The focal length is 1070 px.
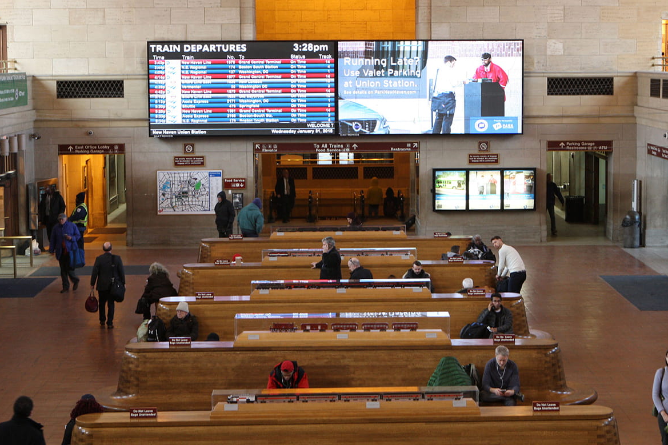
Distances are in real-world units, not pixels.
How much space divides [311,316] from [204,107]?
1211 centimetres

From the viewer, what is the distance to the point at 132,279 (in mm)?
20358

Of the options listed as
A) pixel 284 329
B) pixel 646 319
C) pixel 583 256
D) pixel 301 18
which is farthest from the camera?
pixel 301 18

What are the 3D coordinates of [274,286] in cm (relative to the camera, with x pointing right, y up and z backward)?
(-76, -82, -1377)

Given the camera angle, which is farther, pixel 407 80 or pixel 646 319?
pixel 407 80

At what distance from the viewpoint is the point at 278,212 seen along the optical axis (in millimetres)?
28095

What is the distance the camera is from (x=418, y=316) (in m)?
12.1

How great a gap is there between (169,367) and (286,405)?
8.41ft

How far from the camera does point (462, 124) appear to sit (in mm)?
23522

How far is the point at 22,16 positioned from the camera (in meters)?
24.0

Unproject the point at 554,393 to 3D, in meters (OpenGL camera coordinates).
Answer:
(2.25, -1.75, -10.91)

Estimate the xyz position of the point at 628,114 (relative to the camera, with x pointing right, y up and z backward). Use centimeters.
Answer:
(674, 247, -2417)

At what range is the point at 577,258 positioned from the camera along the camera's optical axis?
2221cm

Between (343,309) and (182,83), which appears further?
(182,83)

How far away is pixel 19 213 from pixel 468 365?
50.2ft

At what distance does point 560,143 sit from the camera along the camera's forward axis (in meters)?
24.2

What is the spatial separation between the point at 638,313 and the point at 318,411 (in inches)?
380

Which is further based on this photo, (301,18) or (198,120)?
(301,18)

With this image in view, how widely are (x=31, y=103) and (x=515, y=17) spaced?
11.1 metres

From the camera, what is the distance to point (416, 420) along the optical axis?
8603mm

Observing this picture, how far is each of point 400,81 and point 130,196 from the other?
6.58 metres

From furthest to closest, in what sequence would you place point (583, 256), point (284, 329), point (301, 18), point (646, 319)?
point (301, 18) > point (583, 256) > point (646, 319) > point (284, 329)

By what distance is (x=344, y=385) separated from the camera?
1100 cm
